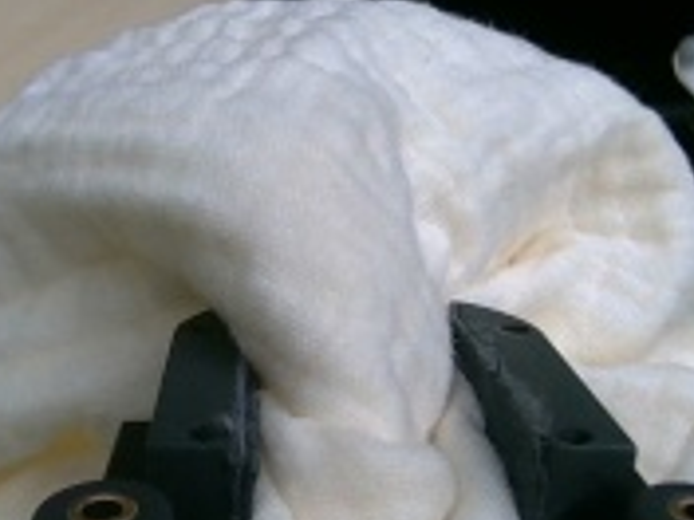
- How far back from the lens is point 1,494? Give it in metres. Number only.
= 0.104
- Point 471,202 and point 155,301: distance? Give it in metres. Number only.
= 0.044
- Guess how far point 207,455 is from the lens. Give it in metres. Number only.
= 0.072
- Does point 561,391 appear closer to the camera than point 581,254 in this picture? (Y/N)
= Y
- Find the distance between point 644,518 and the camera. Give it in metres. Number only.
= 0.071
